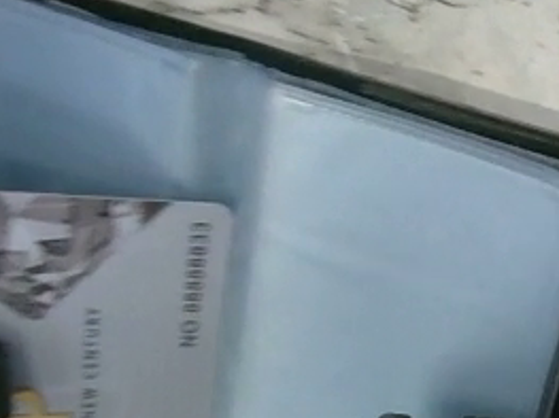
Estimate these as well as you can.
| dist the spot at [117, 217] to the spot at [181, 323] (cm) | 2.3 |
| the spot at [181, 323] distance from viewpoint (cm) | 16.9 |
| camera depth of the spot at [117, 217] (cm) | 16.0 |
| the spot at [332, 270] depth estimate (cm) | 15.8 |
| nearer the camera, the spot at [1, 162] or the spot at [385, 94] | spot at [385, 94] |
